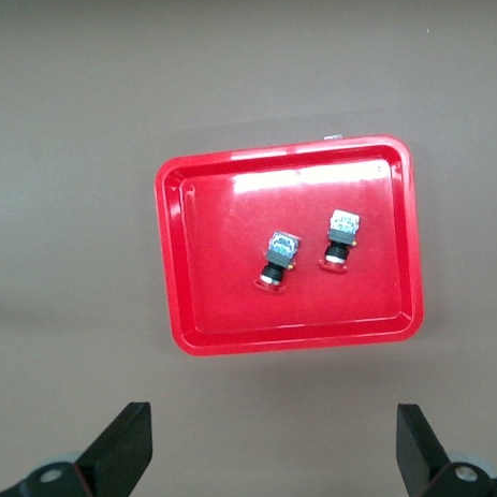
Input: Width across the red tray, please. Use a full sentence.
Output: The red tray has a width of 13.0 inches.
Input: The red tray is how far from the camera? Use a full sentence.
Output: Seen from the camera, the red tray lies at a depth of 22.4 inches.
